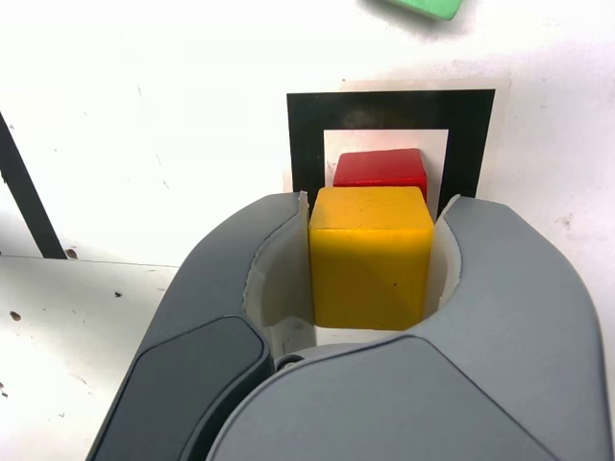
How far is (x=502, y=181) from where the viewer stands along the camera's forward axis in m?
0.190

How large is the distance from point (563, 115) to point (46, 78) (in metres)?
0.262

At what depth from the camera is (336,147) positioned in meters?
0.195

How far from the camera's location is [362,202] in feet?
0.430

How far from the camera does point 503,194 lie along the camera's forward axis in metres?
0.193

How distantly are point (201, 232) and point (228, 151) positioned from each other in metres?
0.059

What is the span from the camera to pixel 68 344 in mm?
317

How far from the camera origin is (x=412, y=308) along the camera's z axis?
4.71 inches

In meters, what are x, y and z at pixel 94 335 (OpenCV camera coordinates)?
(-0.172, 0.086, 0.305)

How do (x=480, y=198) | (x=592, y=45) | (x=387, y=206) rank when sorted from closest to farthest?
(x=387, y=206) < (x=592, y=45) < (x=480, y=198)

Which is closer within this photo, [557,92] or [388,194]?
[388,194]

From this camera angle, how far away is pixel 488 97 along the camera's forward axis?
0.172m

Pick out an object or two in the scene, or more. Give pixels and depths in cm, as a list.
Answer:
- square (306,144): 19.7 cm
- strip (24,191): 24.2 cm
- yellow cube (370,257): 11.5 cm

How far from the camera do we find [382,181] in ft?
0.519

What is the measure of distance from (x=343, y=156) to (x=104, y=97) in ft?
0.437

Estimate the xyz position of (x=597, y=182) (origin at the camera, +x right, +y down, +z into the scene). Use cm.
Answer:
(14.4, -2.4, 18.3)

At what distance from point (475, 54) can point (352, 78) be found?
0.179 ft

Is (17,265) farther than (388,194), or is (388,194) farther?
(17,265)
